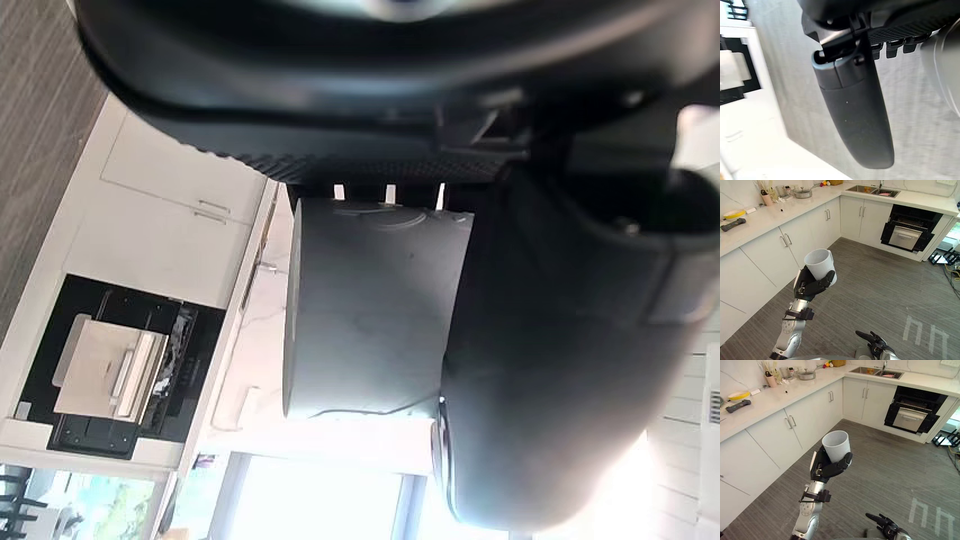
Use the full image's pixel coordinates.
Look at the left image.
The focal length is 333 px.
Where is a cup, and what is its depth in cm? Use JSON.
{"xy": [371, 303], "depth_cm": 7.9}
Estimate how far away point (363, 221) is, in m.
0.09
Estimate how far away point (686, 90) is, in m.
0.04
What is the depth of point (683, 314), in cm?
4.3
